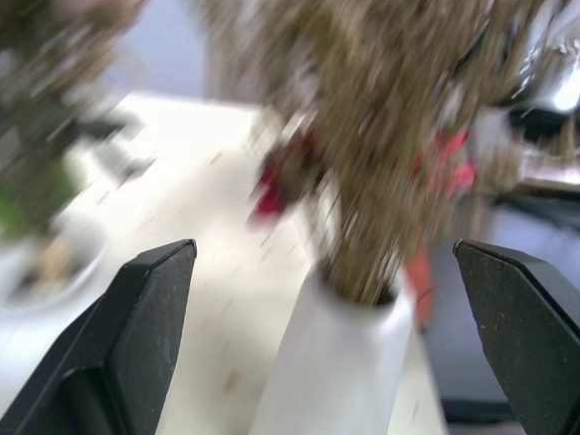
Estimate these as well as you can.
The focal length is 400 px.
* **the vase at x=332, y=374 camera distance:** 16.1 centimetres.
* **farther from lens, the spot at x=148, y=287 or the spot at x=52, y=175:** The spot at x=52, y=175.
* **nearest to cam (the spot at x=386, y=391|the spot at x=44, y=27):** The spot at x=44, y=27.
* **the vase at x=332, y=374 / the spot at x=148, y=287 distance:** 11.2 centimetres.
